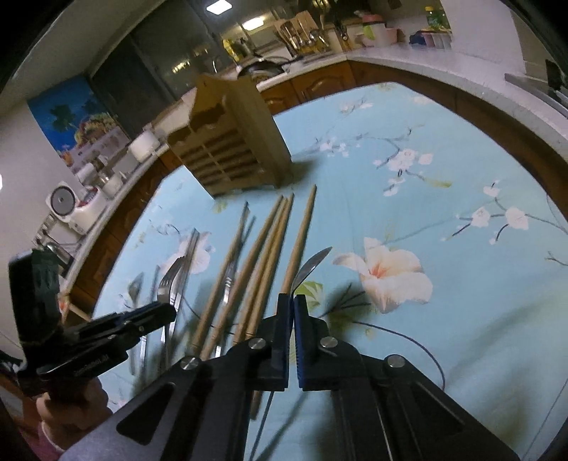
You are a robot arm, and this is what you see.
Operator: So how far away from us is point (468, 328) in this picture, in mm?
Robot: 94mm
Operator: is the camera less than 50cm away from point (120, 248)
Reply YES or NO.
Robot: NO
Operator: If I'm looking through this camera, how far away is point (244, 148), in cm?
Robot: 24.4cm
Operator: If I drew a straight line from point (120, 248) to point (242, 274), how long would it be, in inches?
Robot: 44.8in
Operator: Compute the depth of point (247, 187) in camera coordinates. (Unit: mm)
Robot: 314mm
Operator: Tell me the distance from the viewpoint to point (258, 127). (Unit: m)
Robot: 0.237m
